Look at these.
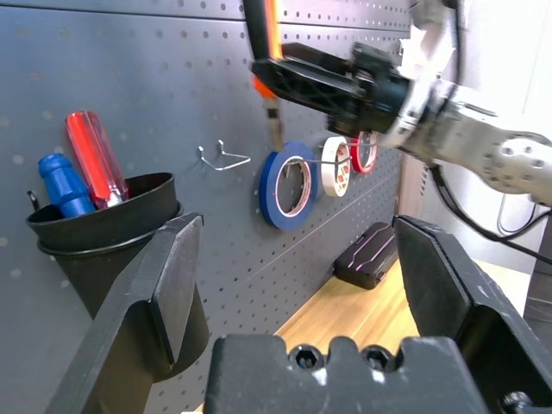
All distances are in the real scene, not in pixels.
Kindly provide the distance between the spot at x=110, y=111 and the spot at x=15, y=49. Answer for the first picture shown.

~0.065 m

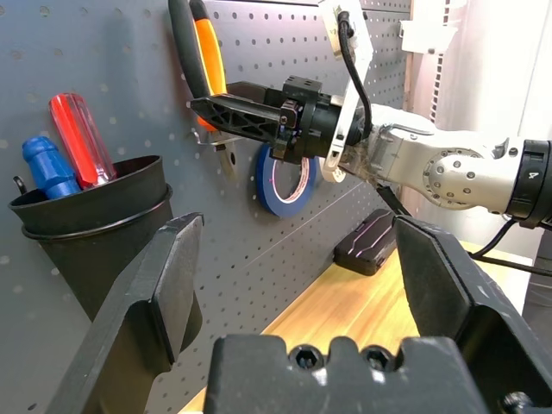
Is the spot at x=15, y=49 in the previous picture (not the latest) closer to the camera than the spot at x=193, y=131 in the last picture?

Yes

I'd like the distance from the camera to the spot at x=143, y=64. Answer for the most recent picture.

~0.274 m

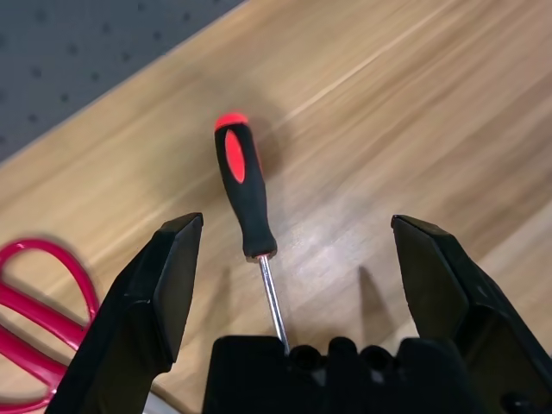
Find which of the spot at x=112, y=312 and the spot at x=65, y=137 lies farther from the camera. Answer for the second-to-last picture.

The spot at x=65, y=137

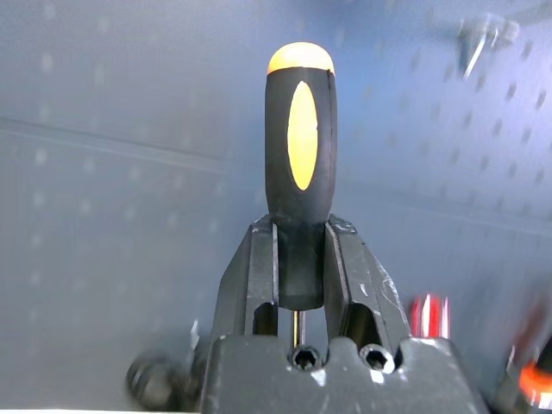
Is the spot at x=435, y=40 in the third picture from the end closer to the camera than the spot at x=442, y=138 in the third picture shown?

No

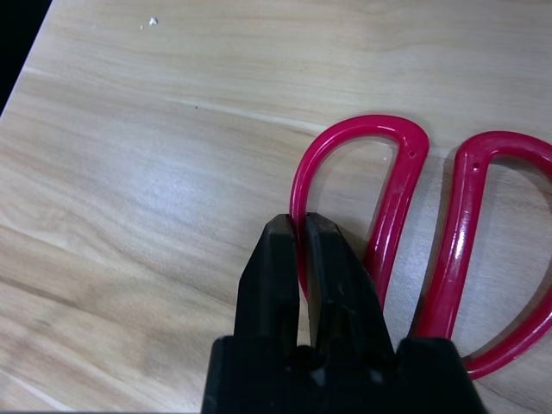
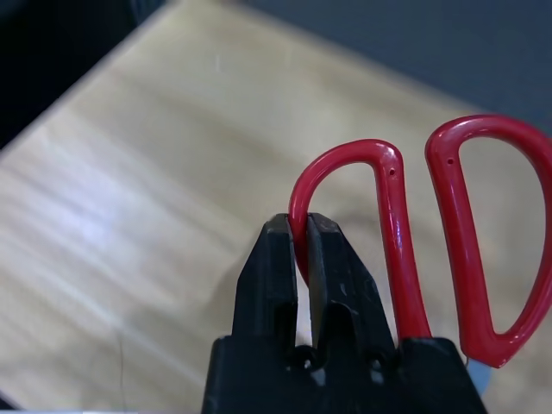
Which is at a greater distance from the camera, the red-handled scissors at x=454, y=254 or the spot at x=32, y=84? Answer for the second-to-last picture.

The spot at x=32, y=84

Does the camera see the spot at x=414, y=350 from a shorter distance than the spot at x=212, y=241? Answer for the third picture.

Yes

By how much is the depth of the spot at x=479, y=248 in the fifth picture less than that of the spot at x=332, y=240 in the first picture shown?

0.483 m

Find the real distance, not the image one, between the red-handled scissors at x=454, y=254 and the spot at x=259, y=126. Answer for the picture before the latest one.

~0.084 m

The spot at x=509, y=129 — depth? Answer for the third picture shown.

~0.196 m

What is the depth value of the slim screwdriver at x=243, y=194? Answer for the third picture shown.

~0.180 m

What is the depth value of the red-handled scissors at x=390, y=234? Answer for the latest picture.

~0.111 m

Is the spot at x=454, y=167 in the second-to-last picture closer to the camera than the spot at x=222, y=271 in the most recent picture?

Yes

